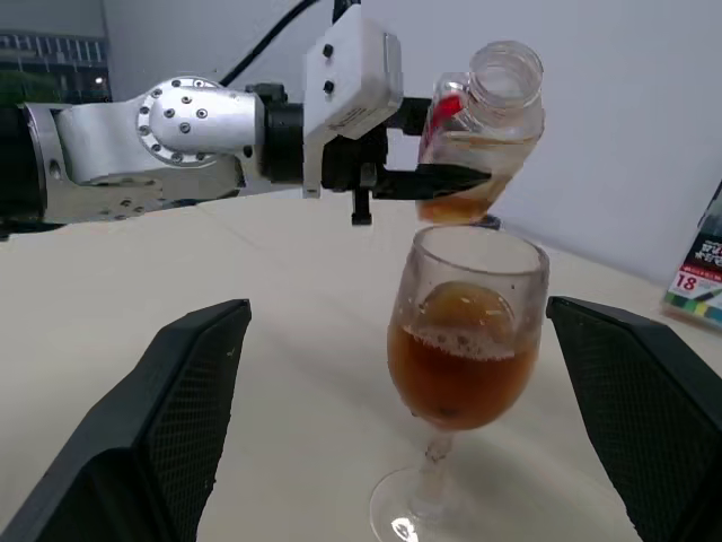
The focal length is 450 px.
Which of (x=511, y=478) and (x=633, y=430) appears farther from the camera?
(x=511, y=478)

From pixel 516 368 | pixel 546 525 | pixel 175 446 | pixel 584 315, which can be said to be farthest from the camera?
pixel 546 525

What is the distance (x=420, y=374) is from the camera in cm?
21.0

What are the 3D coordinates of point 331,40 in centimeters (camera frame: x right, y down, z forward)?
(-1.2, -11.1, 21.0)

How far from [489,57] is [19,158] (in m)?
0.239

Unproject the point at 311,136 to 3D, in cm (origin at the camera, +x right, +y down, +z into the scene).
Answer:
(-2.3, -7.0, 22.9)

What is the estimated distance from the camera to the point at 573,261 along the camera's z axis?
675 millimetres

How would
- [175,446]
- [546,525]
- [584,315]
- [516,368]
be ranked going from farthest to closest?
[546,525] → [516,368] → [584,315] → [175,446]

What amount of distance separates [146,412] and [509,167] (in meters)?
0.243

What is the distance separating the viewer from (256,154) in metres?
0.248

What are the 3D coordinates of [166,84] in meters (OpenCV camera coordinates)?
(-0.105, -0.103, 0.242)

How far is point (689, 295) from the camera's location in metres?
0.513

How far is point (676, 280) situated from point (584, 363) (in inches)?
21.65

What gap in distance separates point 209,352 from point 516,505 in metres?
0.278

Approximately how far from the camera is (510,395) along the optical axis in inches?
8.35

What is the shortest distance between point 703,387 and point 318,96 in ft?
0.654

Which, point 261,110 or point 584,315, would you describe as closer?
point 584,315

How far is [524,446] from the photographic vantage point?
32.8cm

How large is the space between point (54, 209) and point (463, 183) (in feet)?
0.752

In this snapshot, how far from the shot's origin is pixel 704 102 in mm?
551

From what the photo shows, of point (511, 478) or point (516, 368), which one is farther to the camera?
point (511, 478)

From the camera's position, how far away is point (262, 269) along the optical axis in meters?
0.567

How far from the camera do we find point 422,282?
0.673ft
